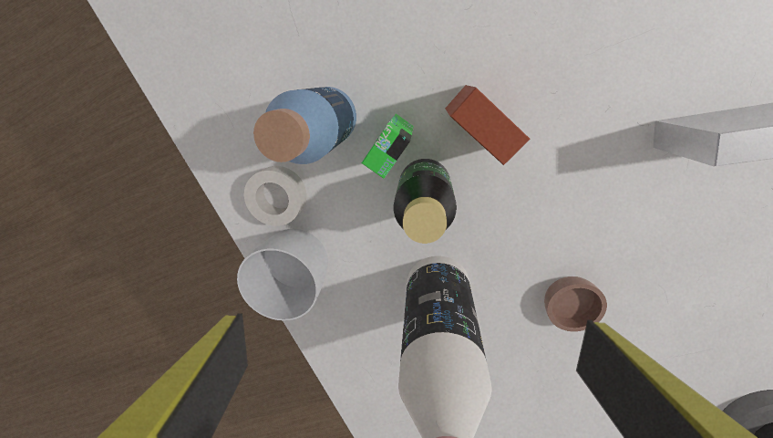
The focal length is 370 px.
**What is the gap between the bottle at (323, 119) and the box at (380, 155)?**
around 2.3 cm

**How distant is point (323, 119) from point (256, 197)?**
around 14.3 cm

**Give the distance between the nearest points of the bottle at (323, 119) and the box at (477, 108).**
around 7.8 cm

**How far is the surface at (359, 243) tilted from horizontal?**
around 0 deg

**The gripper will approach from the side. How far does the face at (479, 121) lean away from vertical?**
around 90 deg

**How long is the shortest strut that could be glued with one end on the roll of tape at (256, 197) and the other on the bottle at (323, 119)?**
around 3.9 cm

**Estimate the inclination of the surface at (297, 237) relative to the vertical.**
around 5 deg

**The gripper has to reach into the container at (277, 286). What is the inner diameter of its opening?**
around 7.2 cm

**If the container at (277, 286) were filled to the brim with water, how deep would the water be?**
around 5.0 cm

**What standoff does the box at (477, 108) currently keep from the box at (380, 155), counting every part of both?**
around 3.1 cm

